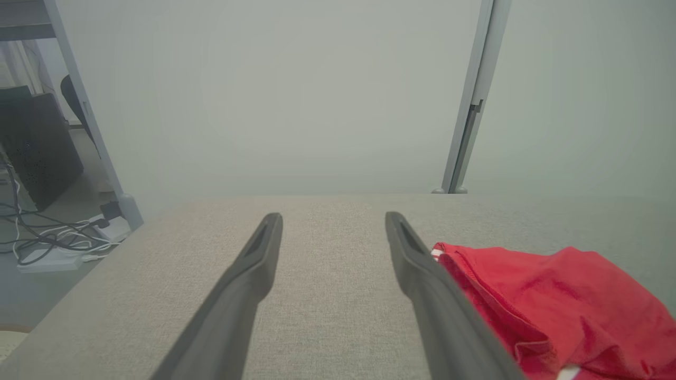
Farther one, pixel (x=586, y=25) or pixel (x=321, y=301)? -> pixel (x=586, y=25)
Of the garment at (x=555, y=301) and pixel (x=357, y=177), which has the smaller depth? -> the garment at (x=555, y=301)
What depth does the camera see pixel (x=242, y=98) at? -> 25.7 in
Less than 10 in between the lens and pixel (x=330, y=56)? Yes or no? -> no
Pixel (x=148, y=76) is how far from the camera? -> 24.1 in
